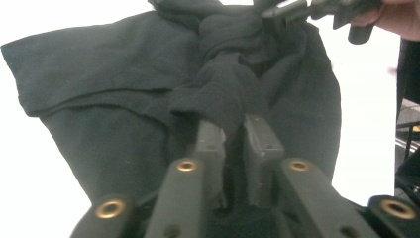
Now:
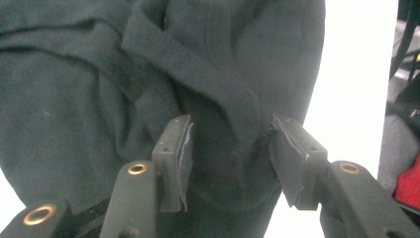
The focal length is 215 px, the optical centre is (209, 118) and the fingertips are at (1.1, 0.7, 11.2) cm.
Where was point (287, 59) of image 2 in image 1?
[315, 136]
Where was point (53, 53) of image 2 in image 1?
[133, 111]
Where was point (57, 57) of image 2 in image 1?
[137, 115]
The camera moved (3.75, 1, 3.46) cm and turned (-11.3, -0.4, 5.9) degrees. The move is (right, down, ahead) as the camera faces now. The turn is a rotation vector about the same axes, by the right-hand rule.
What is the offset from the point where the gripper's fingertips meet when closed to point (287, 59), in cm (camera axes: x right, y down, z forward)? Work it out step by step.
Match in image 1: (315, 136)
Lens distortion: small
With the camera's turn undone = (315, 136) rotated by (11.3, 0.4, -5.9) degrees = (317, 82)
Shift in x = 317 - 287 = 30 px
Pixels from centre = 317 - 209 = 108 px
Depth = (focal length × move right - pixels from centre × move ahead) / shift = (215 × 3.75 - 108 × 3.46) / 30 = (806.25 - 373.68) / 30 = 432.57 / 30 = 14.4 cm
Right of the camera = (x - centre x) × depth / focal length = (287 - 209) × 14.4 / 215 = 5.2 cm
Down from the camera = (y - centre y) × depth / focal length = (59 - 118) × 14.4 / 215 = -4.0 cm
Offset = (right, down, depth) - fingertips = (5.2, -4.0, 14.4) - (1.1, 0.7, 11.2) = (4.1, -4.7, 3.2) cm
Between the fingers? no
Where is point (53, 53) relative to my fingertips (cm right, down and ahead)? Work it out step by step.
Match in image 1: (133, 111)
Lens distortion: small
With the camera's turn undone = (133, 111) rotated by (11.3, 0.4, -5.9) degrees = (130, 76)
Shift in x = 130 - 53 = 77 px
Pixels from centre = 130 - 209 = -79 px
Depth = (focal length × move right - pixels from centre × move ahead) / shift = (215 × 3.75 - (-79) × 3.46) / 77 = (806.25 - (-273.34)) / 77 = 1079.59 / 77 = 14.0 cm
Right of the camera = (x - centre x) × depth / focal length = (53 - 209) × 14.0 / 215 = -10.2 cm
Down from the camera = (y - centre y) × depth / focal length = (53 - 118) × 14.0 / 215 = -4.2 cm
Offset = (right, down, depth) - fingertips = (-10.2, -4.2, 14.0) - (1.1, 0.7, 11.2) = (-11.3, -4.9, 2.8) cm
Between the fingers? no
